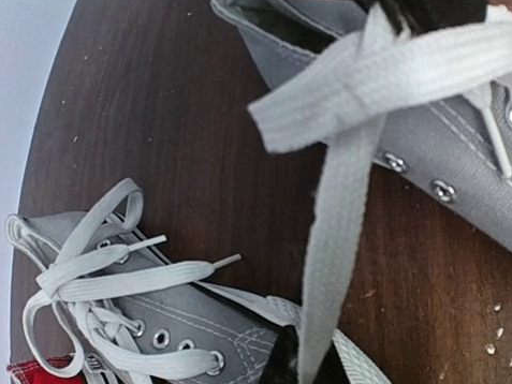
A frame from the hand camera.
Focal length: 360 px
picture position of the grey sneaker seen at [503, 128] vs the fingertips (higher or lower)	Higher.
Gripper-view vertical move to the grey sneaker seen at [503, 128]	Up.
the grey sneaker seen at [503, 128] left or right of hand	Right.
